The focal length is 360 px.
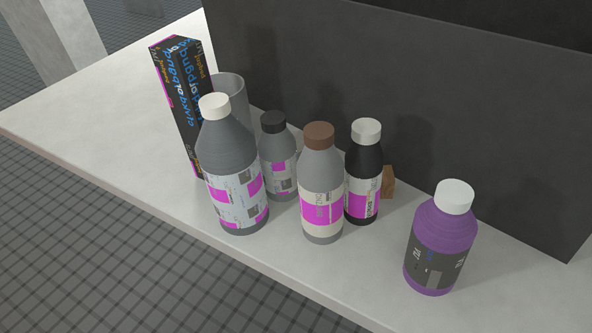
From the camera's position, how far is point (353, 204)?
0.424 metres

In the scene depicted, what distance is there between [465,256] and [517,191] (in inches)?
4.23

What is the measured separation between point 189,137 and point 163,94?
296mm

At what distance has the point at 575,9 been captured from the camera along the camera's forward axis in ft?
1.906

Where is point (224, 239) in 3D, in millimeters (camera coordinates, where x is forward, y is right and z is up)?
(448, -89, -90)

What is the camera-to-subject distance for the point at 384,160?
0.498 meters

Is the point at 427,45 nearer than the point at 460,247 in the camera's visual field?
No

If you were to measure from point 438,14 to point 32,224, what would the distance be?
1.636 m

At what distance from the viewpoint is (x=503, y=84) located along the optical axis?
13.09 inches

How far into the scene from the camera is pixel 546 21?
0.616 metres

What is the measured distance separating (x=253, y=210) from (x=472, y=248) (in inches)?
10.05

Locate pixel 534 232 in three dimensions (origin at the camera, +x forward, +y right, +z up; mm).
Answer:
(395, 261, -72)

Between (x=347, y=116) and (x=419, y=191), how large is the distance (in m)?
0.140

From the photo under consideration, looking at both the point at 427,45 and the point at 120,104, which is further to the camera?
the point at 120,104

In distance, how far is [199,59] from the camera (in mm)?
408

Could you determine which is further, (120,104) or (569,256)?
(120,104)

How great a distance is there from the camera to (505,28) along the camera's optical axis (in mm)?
666

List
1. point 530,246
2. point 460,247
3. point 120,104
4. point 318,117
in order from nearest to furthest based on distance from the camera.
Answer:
point 460,247 < point 530,246 < point 318,117 < point 120,104

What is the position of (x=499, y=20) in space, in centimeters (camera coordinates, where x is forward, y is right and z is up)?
(66.6, 37.6, 26.9)

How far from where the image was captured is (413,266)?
362mm

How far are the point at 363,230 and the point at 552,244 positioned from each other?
0.200 metres

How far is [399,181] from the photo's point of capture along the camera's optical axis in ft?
1.631

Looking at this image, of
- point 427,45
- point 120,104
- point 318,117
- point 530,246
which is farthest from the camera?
point 120,104
